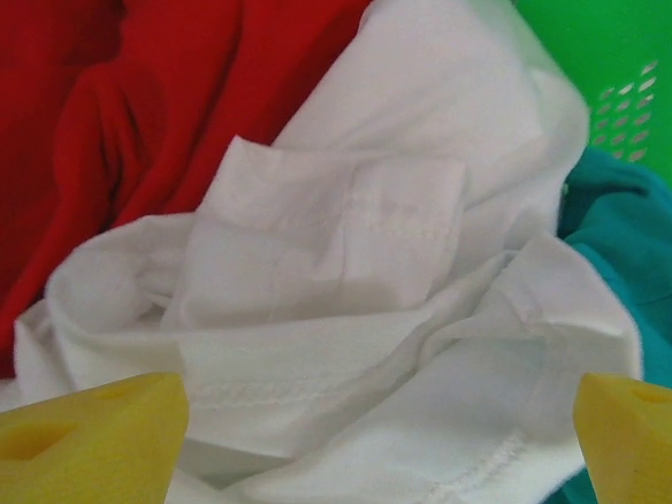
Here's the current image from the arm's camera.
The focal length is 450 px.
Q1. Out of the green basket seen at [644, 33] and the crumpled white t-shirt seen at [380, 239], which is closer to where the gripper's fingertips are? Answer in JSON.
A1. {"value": "crumpled white t-shirt"}

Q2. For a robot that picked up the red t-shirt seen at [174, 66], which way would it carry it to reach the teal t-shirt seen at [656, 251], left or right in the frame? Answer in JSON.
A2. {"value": "right"}

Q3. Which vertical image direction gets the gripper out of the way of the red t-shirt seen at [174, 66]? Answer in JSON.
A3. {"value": "down"}

